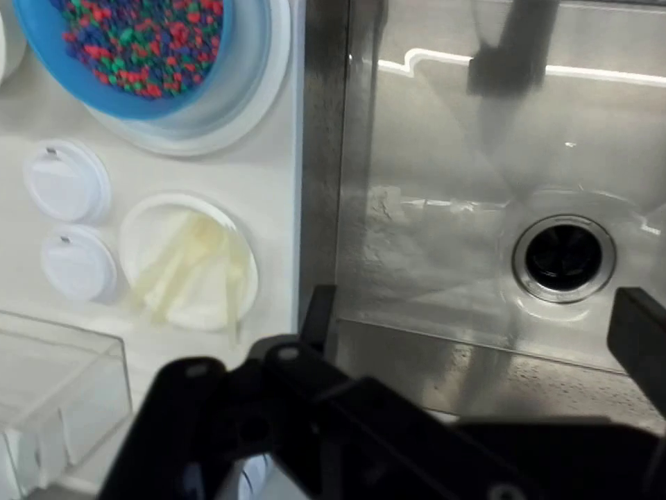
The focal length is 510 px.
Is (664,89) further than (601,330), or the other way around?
(601,330)

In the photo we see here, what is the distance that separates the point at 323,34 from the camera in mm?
486

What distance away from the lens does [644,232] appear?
556 millimetres

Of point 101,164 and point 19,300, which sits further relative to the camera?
point 19,300

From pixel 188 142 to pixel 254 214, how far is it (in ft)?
0.284

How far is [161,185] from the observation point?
0.510 meters

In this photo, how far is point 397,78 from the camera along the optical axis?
1.897 ft

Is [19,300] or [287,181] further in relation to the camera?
[19,300]

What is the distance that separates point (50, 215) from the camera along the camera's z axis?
54.7 cm

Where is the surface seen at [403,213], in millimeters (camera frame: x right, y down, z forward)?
(90, -46, 640)

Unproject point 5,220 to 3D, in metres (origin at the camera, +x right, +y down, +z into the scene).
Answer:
(-0.355, -0.032, 0.589)

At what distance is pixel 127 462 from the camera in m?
0.086

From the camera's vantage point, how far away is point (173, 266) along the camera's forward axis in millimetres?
546

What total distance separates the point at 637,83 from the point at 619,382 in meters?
0.371

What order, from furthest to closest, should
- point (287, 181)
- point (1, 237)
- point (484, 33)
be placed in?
point (1, 237) → point (484, 33) → point (287, 181)

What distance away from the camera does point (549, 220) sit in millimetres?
587

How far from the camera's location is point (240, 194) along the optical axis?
48.9cm

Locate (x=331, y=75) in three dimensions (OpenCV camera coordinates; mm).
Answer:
(-1, -182, 534)

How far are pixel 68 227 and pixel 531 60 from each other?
521mm

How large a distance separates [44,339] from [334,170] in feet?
1.270

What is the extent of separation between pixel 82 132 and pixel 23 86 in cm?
6.7

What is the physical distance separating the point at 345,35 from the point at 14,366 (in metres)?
0.506

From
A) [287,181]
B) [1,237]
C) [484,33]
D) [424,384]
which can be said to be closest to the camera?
[287,181]
